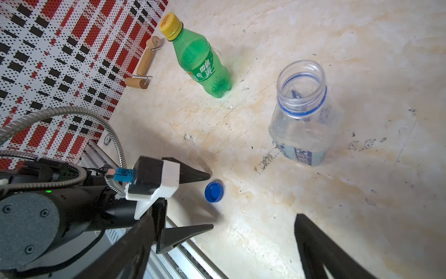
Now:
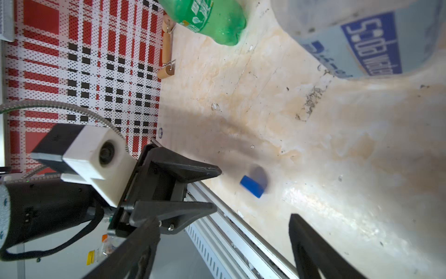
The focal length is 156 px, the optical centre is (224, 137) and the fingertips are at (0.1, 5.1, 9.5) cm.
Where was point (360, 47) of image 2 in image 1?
[298, 154]
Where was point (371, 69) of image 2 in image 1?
[300, 160]
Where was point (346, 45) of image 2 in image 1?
[293, 151]
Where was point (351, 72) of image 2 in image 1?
[291, 157]
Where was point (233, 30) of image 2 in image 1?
[220, 87]
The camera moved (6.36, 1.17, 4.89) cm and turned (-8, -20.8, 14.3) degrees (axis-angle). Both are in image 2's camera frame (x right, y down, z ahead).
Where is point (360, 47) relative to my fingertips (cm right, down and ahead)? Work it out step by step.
Same point in image 1: (298, 154)
Lens distortion: small, but non-square pixels can throw off triangulation
Estimated depth ≈ 8.3 cm
Right of the camera ≈ 7.3 cm
Down from the camera ≈ -4.5 cm
From the fingertips = (right, down, depth) − fingertips = (7.3, -4.5, 8.3) − (0.1, 5.1, 9.5) = (7.2, -9.6, -1.2) cm
If I closed now, would that point be between the fingertips? no
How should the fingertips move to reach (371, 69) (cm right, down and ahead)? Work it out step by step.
Same point in image 1: (300, 160)
Lens distortion: small, but non-square pixels can throw off triangulation
Estimated depth ≈ 10.9 cm
Right of the camera ≈ 10.3 cm
Down from the camera ≈ -4.4 cm
From the fingertips = (right, down, depth) − fingertips = (10.3, -4.4, 10.9) − (0.1, 5.1, 9.5) = (10.2, -9.5, 1.4) cm
If I closed now, would that point be between the fingertips? no
